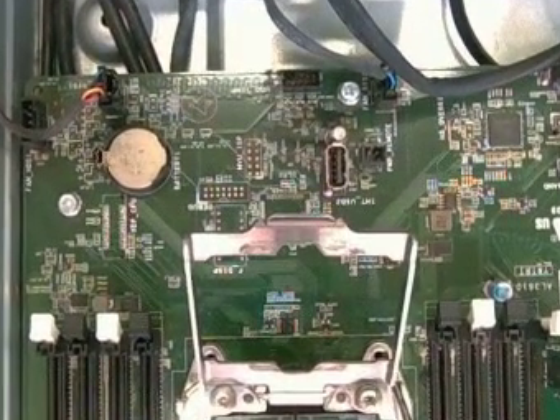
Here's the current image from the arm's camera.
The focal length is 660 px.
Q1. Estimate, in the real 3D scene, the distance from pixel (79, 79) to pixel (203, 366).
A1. 10.5 cm.

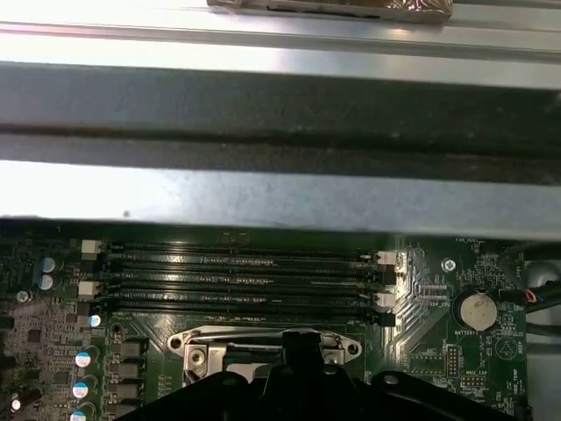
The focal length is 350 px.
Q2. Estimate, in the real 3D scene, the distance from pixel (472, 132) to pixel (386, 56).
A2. 21.6 cm.

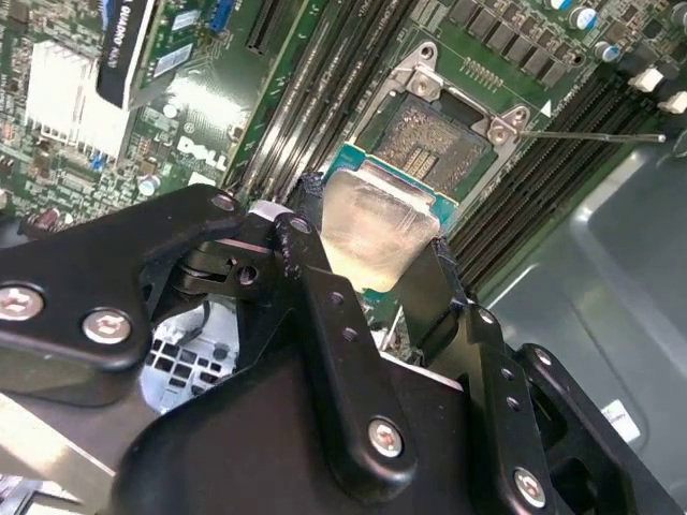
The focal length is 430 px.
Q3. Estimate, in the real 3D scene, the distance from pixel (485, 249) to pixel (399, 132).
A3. 9.0 cm.

